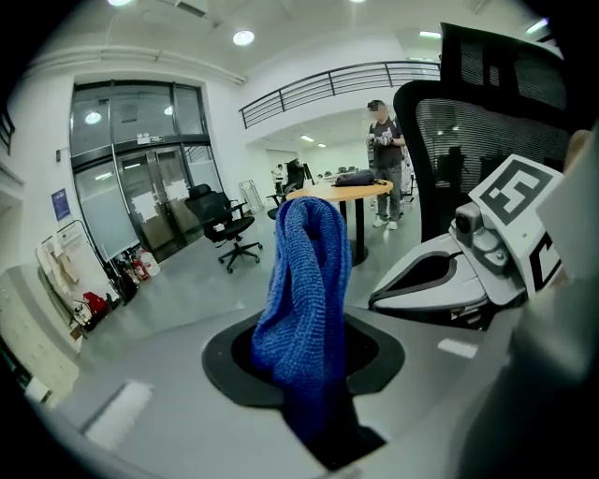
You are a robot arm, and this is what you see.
(1) Camera distance of point x=353, y=113? (Unit: cm) Tell me briefly.
Solution: 281 centimeters from the camera.
(2) How far away does point x=407, y=234 sit from the point where this was shot? (Unit: cm) Tell me briefly.
Solution: Around 157 centimeters.
(3) camera to point x=387, y=258 distance pls
(Unit: cm) Answer in a sentence.
Solution: Point x=387, y=258 sits about 128 centimeters away.
(4) How far back from point x=197, y=239 is point x=264, y=176 along the optical axis? (Unit: cm) Tell me briefly.
Solution: 175 centimeters more distance.
(5) Kindly provide the distance between point x=387, y=258 and point x=343, y=115. (Unit: cm) Tell me briefly.
Solution: Best guess: 371 centimeters.
(6) Which lies at the greater depth: point x=343, y=115 or point x=250, y=161? Answer in a sentence.
Solution: The farther one is point x=250, y=161.
